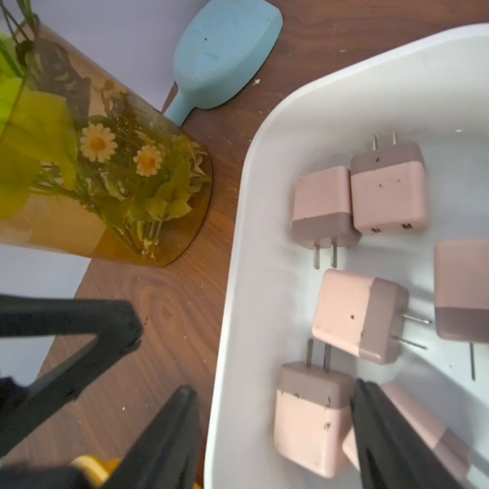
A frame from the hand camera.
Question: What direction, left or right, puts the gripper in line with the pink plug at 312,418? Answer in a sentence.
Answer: To line up with the pink plug at 312,418, the gripper must shift right.

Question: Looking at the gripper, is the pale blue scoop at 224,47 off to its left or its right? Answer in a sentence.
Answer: From the hand's current position, the pale blue scoop at 224,47 is to the left.

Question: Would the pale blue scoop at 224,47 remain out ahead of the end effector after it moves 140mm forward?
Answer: Yes

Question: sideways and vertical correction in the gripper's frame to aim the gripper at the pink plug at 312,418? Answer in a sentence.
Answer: To center the pink plug at 312,418 on the tool axis, the gripper moves 25mm right and 74mm down.

